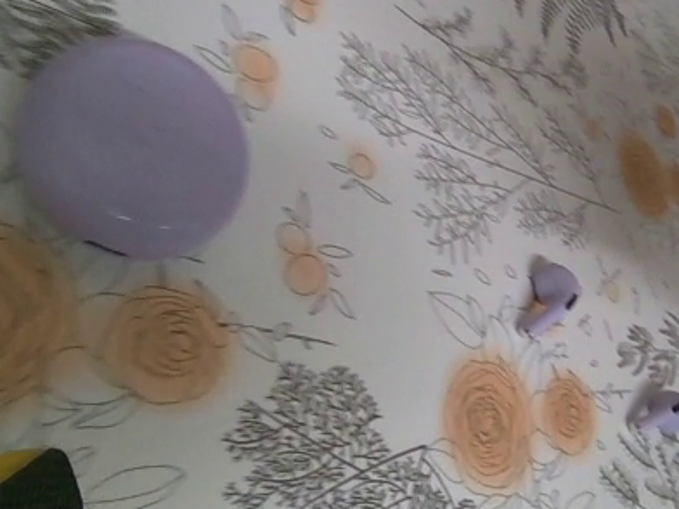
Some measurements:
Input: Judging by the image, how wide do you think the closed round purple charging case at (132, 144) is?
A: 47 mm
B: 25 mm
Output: A: 47 mm
